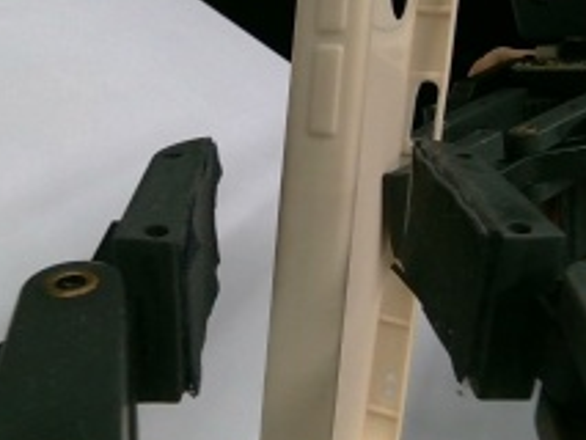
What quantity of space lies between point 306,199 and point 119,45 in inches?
14.79

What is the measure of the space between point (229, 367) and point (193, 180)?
0.619ft

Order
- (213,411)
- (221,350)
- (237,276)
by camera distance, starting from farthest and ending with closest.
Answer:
(237,276) → (221,350) → (213,411)

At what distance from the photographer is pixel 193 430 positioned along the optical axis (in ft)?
0.779

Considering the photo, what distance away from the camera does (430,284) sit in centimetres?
9.6

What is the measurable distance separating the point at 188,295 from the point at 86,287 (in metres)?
0.013

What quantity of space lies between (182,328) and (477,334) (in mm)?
39

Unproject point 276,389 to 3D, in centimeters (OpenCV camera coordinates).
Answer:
(-0.3, 2.8, 10.1)

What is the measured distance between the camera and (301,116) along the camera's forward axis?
9.1 cm

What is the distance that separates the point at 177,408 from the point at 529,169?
0.533 ft

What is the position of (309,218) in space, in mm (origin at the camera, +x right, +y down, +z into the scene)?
(2, 0, 93)

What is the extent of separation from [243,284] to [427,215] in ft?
0.721

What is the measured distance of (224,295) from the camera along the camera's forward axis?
296 millimetres

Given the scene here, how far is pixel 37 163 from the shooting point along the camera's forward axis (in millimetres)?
300

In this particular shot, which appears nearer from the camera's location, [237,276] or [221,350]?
[221,350]

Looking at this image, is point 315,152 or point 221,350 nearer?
point 315,152

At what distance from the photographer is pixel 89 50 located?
0.399 meters

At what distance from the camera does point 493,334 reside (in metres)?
0.079

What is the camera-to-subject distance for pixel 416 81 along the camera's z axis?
153 mm

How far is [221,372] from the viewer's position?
26.3 centimetres

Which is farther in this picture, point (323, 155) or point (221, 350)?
point (221, 350)

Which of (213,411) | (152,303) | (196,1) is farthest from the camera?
(196,1)

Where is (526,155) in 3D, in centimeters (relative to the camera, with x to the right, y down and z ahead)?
(6.2, -1.7, 16.0)
